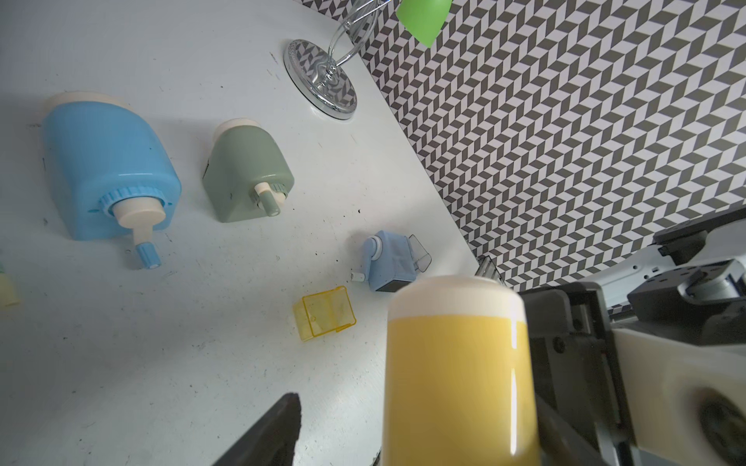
I need the approach-axis distance from the fingertips to the yellow sharpener at [322, 311]. Give it in centimeters. Return JSON.
Answer:
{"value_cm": 20.3}
Is the yellow sharpener at [322, 311] to the gripper's left or to its right? Return JSON.
Answer:
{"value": "left"}
